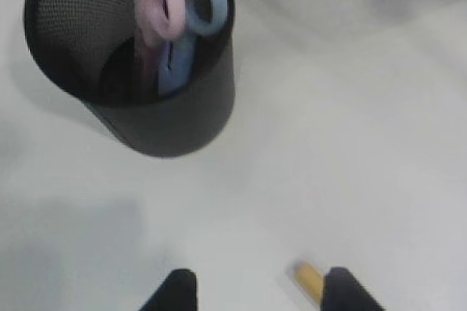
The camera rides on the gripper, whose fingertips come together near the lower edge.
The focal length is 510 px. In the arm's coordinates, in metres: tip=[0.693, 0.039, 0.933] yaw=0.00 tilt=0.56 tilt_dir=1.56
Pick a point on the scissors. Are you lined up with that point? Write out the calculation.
Scissors: at (168, 10)
Spot straight below the gripper: (254, 284)
Error right in the picture ~ -0.036 m
Error up in the picture ~ 0.109 m
Picture right, in the arm's axes = (cos(yaw), sin(yaw)) = (cos(0.00), sin(0.00)) = (1.000, 0.000)
Picture up, in the arm's axes = (-sin(yaw), cos(yaw)) = (0.000, 1.000)
Move = error right * picture right + error up * picture up = -0.036 * (1.000, 0.000) + 0.109 * (0.000, 1.000) = (-0.036, 0.109) m
Goal = tip + move = (0.693, 0.039) + (-0.036, 0.109) = (0.657, 0.148) m
Distance to move = sqrt((-0.036)**2 + 0.109**2) = 0.115 m
Lined up (within 0.02 m)? 0.115 >= 0.02, so no
